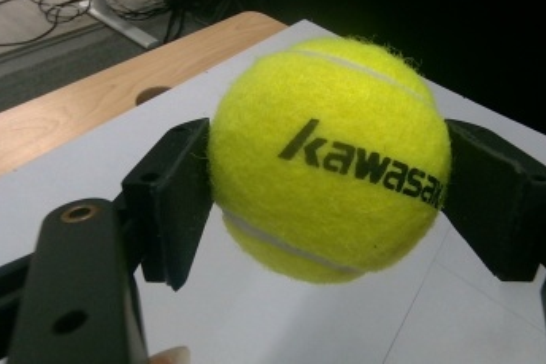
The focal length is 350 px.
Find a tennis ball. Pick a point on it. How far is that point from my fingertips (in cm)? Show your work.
Where the fingertips would meet: pixel (317, 158), depth ≈ 10.8 cm
Tennis ball: pixel (329, 145), depth ≈ 6.3 cm
Forward = object depth − fingertip depth = 6.3 − 10.8 = -4.5 cm
Right of the fingertips ≈ 0.0 cm
Down from the fingertips ≈ 0.0 cm
Straight-line distance = √(forward² + right² + down²) = √((-4.5)² + 0.0² + 0.0²) = 4.5 cm
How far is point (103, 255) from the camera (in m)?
0.06
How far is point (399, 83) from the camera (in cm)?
7.0
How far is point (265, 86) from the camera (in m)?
0.07
